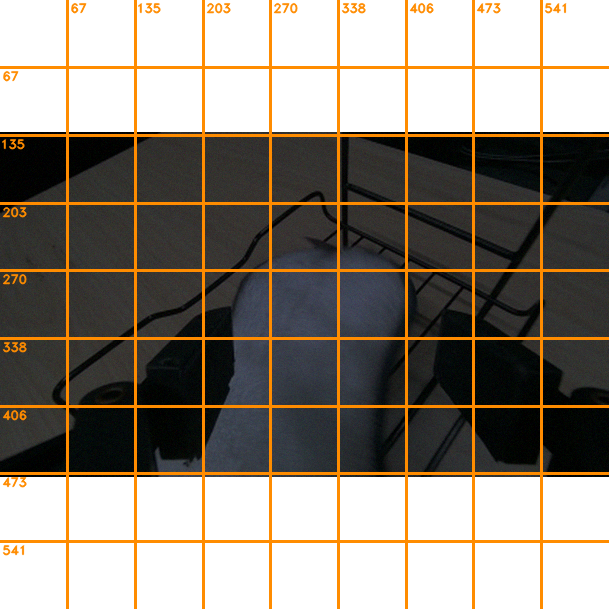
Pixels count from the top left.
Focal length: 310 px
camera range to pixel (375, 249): 247 mm
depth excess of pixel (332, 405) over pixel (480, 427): 59 mm
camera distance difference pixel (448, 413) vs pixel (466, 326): 84 mm
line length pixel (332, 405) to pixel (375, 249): 147 mm
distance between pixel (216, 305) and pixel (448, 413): 170 mm
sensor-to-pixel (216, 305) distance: 235 mm
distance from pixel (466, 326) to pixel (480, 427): 26 mm
